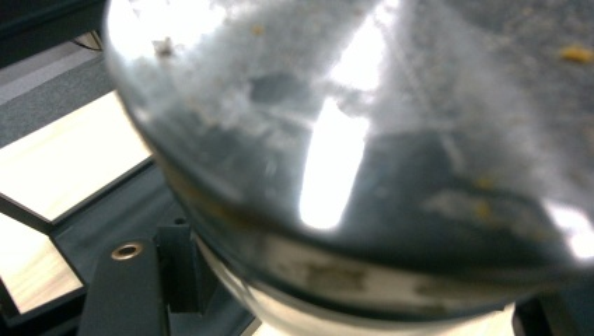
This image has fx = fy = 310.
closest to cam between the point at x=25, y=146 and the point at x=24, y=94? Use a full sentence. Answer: Weighing the point at x=25, y=146 against the point at x=24, y=94 for camera distance, the nearer is the point at x=25, y=146.
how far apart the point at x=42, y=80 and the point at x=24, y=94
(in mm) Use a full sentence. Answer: Between the point at x=42, y=80 and the point at x=24, y=94, the distance is 92mm.
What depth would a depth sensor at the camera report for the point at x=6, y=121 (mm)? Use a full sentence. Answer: Looking through the camera, the point at x=6, y=121 is about 1138mm away.
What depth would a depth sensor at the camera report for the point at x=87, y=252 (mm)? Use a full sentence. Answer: The range from the camera to the point at x=87, y=252 is 286mm.
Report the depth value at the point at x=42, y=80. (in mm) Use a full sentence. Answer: The scene depth at the point at x=42, y=80 is 1268mm.
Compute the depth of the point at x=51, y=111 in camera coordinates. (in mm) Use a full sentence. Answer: The point at x=51, y=111 appears at a camera distance of 1185mm.
